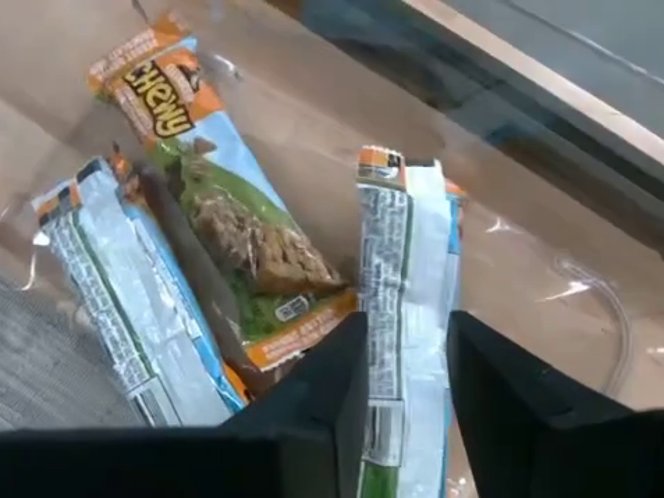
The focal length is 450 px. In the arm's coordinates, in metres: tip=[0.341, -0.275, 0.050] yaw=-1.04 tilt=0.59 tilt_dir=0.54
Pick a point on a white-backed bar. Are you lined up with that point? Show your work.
White-backed bar: at (397, 251)
Where the gripper would land: (399, 334)
Error right in the image ~ -0.001 m
Error up in the image ~ 0.026 m
Image right, in the arm's axes = (cos(yaw), sin(yaw)) = (cos(-1.04), sin(-1.04)) = (0.506, -0.862)
Image up, in the arm's axes = (-sin(yaw), cos(yaw)) = (0.862, 0.506)
Move = error right * image right + error up * image up = -0.001 * (0.506, -0.862) + 0.026 * (0.862, 0.506) = (0.022, 0.014) m
Goal = tip + move = (0.341, -0.275) + (0.022, 0.014) = (0.363, -0.261) m
Distance to move = sqrt(0.022**2 + 0.014**2) = 0.026 m
Lined up (within 0.02 m)? 0.026 >= 0.02, so no
